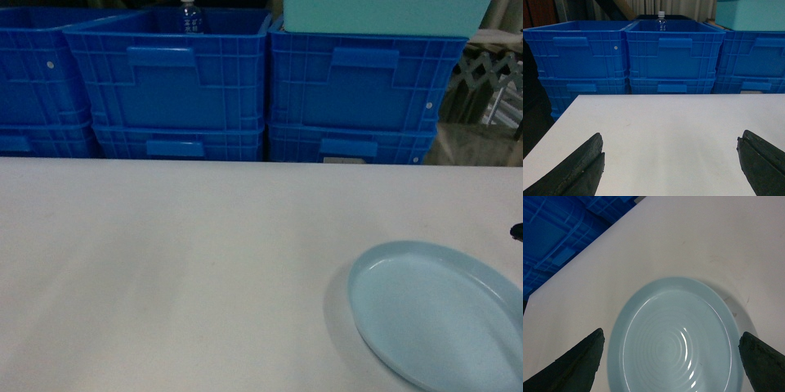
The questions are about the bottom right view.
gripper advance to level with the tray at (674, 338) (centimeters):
7.3
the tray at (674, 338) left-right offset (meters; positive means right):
+0.012
